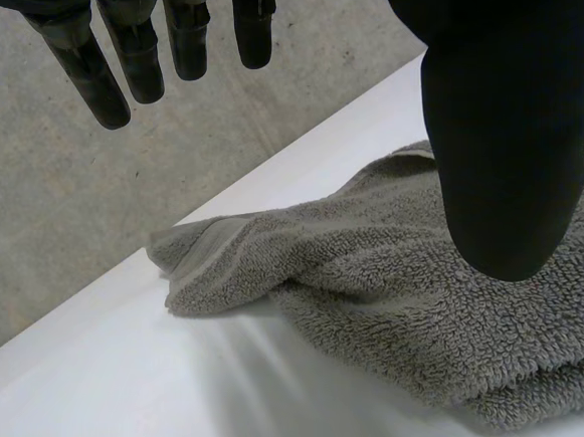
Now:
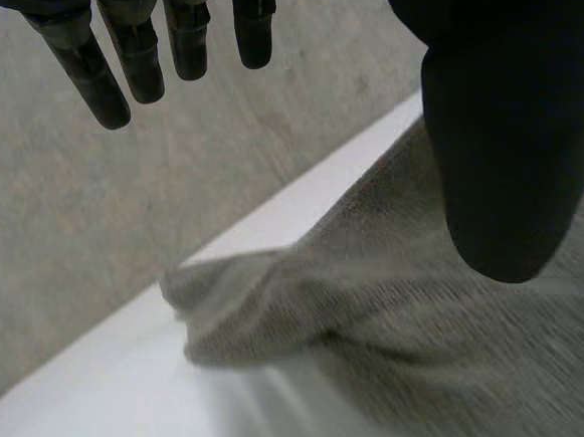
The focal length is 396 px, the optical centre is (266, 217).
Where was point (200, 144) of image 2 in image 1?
[187, 112]
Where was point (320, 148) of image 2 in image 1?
[305, 119]
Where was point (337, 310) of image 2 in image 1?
[297, 259]
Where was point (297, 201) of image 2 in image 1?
[279, 170]
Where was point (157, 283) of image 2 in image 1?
[143, 246]
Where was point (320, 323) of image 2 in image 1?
[282, 272]
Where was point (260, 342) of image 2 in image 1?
[232, 291]
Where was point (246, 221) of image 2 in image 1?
[231, 189]
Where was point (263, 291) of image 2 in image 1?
[237, 247]
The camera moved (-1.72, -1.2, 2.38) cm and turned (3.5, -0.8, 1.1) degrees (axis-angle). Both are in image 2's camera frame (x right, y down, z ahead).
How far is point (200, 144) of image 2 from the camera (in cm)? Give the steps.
In image 1: (187, 112)
Lens distortion: small
Corrected for the turn = (187, 112) rotated by (-3.5, 0.8, -1.1) degrees = (192, 139)
Disparity in x = 192 - 200 = -8 px, too small to triangulate
Depth ≈ 60.5 cm
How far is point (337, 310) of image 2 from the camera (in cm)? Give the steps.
In image 1: (297, 259)
Lens distortion: small
Corrected for the turn = (297, 259) rotated by (-3.5, 0.8, -1.1) degrees = (304, 283)
Disparity in x = 304 - 337 = -33 px
Pixels from centre = 304 - 266 = 38 px
Depth = (focal length * move right - pixels from centre * move ahead) / disparity = (396 * (-1.72) - 38 * 2.38) / (-33) = (-681.12 - 90.44) / (-33) = -771.56 / (-33) = 23.4 cm
